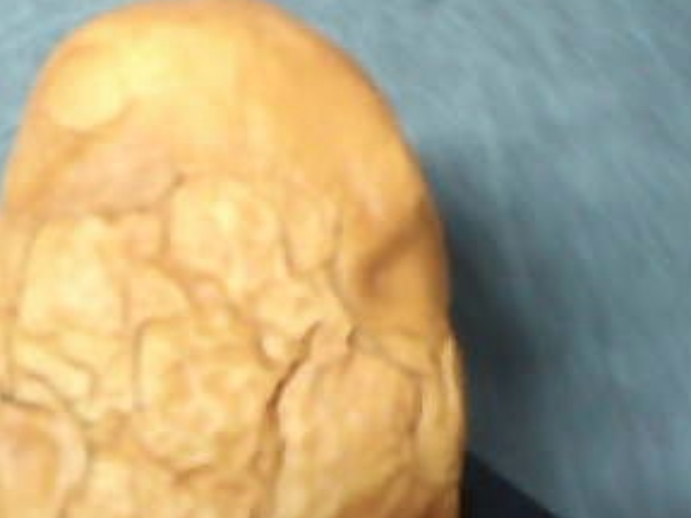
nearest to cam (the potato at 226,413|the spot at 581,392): The potato at 226,413
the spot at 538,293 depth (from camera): 173 millimetres
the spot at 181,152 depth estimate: 103 millimetres
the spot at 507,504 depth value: 107 millimetres
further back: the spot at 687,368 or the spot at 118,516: The spot at 687,368
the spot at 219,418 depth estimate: 94 millimetres
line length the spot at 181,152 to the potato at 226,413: 26 millimetres
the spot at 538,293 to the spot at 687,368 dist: 24 millimetres
